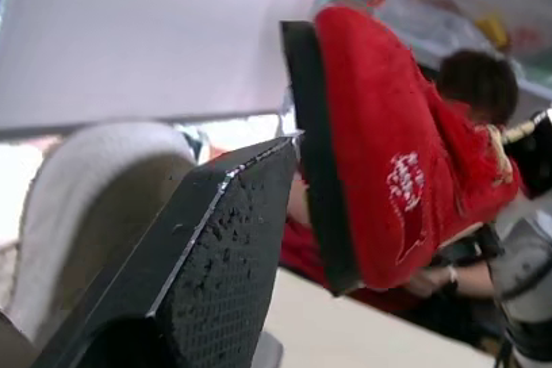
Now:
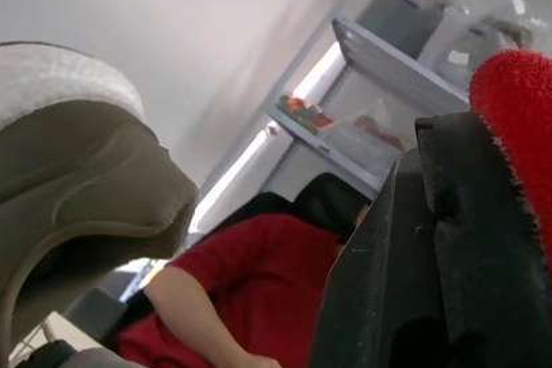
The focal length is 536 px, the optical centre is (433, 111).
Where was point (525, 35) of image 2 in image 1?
out of view
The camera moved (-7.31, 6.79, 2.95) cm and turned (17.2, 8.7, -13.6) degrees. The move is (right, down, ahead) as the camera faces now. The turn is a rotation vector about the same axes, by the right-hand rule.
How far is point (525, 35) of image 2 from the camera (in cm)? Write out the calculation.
In image 1: out of view, so can't triangulate
Depth ≈ 171.8 cm
